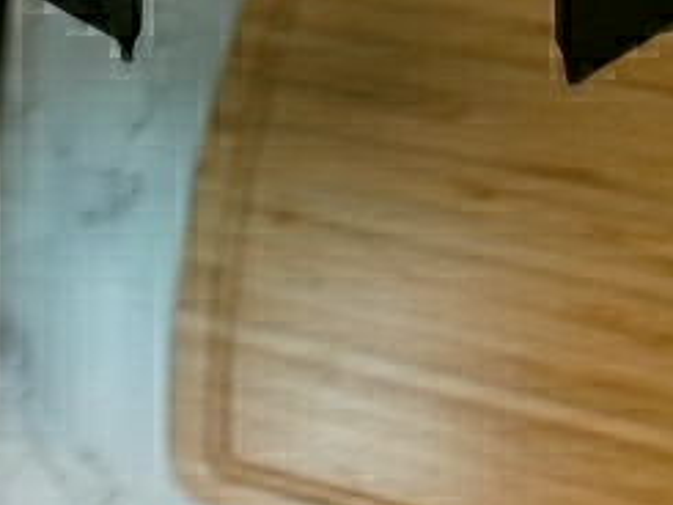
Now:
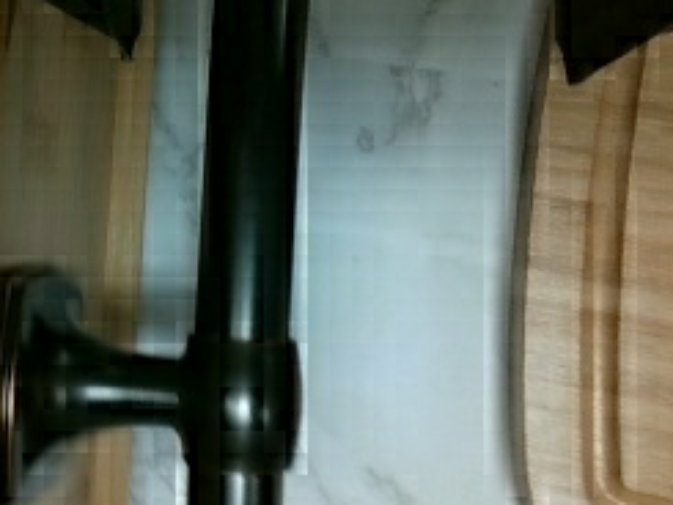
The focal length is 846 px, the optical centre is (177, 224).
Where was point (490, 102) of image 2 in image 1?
[171, 196]
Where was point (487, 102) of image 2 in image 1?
[170, 195]
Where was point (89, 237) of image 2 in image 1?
out of view
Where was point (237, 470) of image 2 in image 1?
out of view
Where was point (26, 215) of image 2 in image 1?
out of view
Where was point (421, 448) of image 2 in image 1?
[112, 435]
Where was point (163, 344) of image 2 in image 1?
out of view
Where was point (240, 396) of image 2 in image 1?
out of view
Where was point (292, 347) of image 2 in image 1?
out of view
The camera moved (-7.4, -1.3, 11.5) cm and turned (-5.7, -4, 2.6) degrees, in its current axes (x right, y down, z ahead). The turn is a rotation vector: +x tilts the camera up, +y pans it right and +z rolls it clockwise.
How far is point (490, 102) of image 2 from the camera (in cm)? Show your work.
Same point in image 1: (171, 196)
Lens distortion: small
Corrected for the turn = (171, 196) rotated by (5.7, 4, -2.6) degrees = (227, 110)
Shift in x = 227 - 490 = -263 px
Pixels from centre = 227 - 177 = 50 px
Depth = (focal length * move right - pixels from centre * move ahead) / shift = (846 * (-7.4) - 50 * 11.5) / (-263) = (-6260.4 - 575) / (-263) = -6835.4 / (-263) = 26.0 cm
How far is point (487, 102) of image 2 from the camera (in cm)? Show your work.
Same point in image 1: (170, 195)
Lens distortion: small
Corrected for the turn = (170, 195) rotated by (5.7, 4, -2.6) degrees = (226, 109)
Shift in x = 226 - 487 = -261 px
Pixels from centre = 226 - 177 = 49 px
Depth = (focal length * move right - pixels from centre * move ahead) / shift = (846 * (-7.4) - 49 * 11.5) / (-261) = (-6260.4 - 563.5) / (-261) = -6823.9 / (-261) = 26.1 cm
